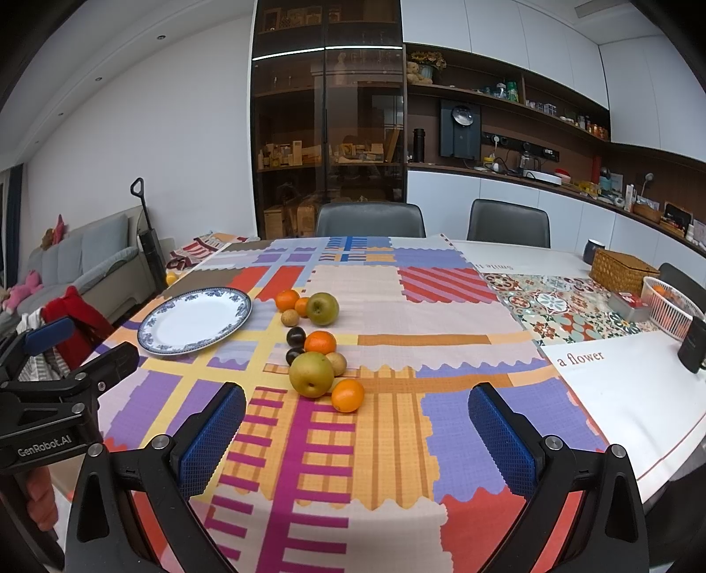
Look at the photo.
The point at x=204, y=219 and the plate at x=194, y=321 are 67.1 in apart.
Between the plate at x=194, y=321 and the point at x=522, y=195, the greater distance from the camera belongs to the point at x=522, y=195.
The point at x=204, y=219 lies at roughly 67.9 in from the camera.
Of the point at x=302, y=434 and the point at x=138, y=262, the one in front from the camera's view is the point at x=302, y=434.
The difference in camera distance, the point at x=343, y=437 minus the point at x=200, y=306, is -8.5 in.
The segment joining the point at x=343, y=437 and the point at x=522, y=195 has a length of 59.3 in.
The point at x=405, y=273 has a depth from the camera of 23.2 in.
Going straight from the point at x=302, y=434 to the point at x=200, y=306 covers 13.6 in.
